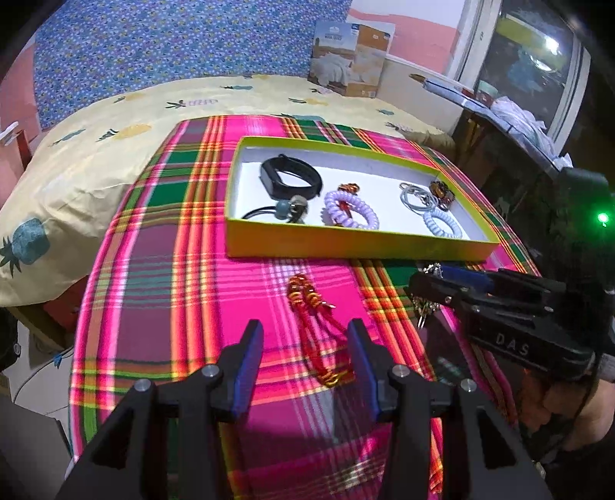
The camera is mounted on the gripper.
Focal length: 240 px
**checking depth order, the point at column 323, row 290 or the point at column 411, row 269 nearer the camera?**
point at column 323, row 290

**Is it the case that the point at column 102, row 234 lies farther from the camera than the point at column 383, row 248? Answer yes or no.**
Yes

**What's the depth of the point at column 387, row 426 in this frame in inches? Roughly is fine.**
4

